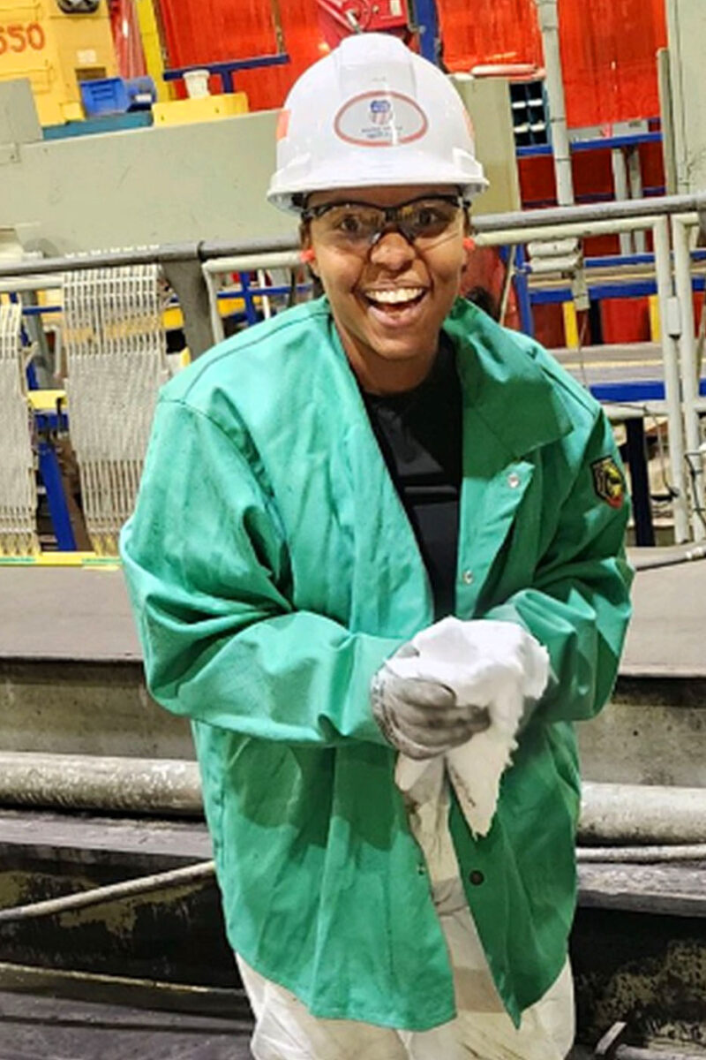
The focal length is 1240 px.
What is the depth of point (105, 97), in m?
6.672
